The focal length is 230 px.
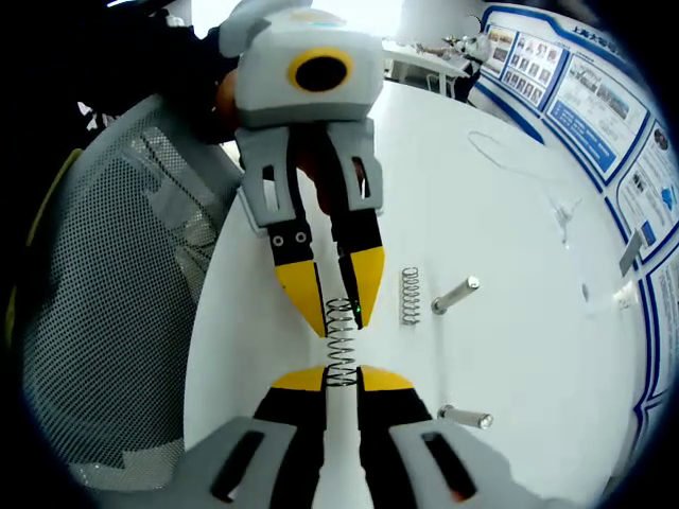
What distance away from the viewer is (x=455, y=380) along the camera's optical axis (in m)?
0.163

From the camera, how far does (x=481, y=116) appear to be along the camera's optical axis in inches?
20.25

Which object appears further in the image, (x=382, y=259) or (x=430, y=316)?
(x=430, y=316)

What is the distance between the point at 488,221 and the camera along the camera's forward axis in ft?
0.862

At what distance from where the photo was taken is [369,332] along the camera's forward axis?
0.591ft

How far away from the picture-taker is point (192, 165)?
0.644 ft

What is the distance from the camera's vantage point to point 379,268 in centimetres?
12.5

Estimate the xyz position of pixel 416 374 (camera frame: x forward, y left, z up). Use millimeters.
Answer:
(165, -62, -96)

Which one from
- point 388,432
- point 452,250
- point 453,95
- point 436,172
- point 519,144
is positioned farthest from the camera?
point 453,95

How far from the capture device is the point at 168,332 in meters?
0.159

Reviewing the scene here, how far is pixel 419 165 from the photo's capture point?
0.299 metres

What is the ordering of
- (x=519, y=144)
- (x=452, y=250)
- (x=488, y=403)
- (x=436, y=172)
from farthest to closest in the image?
(x=519, y=144), (x=436, y=172), (x=452, y=250), (x=488, y=403)

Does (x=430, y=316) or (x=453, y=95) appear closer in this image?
(x=430, y=316)

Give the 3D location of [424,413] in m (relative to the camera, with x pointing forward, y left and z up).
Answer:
(0.060, -0.028, -0.052)

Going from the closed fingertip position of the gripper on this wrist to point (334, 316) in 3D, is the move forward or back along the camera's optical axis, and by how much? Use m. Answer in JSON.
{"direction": "forward", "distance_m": 0.059}

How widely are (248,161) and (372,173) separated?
2.74 inches

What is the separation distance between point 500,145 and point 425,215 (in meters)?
0.425

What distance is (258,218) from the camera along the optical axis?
0.109 metres

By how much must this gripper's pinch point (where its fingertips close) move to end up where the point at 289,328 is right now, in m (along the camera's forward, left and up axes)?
(0.050, 0.049, 0.007)

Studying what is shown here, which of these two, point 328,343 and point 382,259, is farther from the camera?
point 328,343

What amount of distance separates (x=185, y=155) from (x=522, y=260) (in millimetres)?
445

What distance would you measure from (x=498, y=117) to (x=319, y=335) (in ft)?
12.151

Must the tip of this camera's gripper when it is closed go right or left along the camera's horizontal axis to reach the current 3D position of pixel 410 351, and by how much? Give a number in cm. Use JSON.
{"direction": "right", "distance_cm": 5.3}

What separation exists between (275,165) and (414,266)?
0.161 meters

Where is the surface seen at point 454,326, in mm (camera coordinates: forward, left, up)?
(188, -106, -61)

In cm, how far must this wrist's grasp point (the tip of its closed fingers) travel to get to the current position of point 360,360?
4.7

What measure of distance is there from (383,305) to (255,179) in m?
0.145
